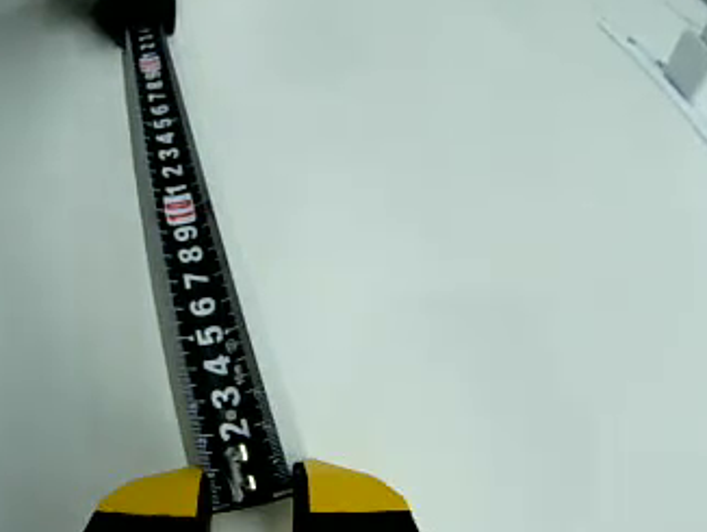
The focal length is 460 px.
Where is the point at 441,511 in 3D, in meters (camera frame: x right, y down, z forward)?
(0.032, 0.078, 0.131)

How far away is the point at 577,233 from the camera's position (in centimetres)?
19.6

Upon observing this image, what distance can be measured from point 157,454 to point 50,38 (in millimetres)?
259

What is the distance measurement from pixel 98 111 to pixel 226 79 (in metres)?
0.067

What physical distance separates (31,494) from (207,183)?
13.6cm

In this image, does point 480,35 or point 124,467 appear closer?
point 124,467

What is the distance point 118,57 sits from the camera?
0.211 m

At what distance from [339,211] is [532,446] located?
11.5cm

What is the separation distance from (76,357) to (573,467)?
18.1cm

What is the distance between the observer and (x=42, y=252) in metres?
0.149

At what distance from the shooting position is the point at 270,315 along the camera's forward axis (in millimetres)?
154

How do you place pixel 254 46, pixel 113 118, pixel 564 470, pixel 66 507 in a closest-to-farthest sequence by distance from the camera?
pixel 66 507, pixel 564 470, pixel 113 118, pixel 254 46

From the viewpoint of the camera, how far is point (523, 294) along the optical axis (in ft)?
0.574

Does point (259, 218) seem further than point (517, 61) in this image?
No

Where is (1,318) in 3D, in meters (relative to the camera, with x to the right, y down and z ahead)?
(-0.129, 0.022, 0.133)

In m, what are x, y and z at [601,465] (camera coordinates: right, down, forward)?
(0.098, 0.075, 0.145)

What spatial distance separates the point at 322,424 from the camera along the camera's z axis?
0.456 feet

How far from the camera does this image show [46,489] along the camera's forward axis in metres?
0.110

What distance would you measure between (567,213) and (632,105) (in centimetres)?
14.3

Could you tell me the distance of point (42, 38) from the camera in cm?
21.6

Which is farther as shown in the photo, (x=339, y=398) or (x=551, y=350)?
(x=551, y=350)

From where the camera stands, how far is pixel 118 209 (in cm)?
16.4

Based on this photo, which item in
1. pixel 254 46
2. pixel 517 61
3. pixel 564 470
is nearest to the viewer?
pixel 564 470
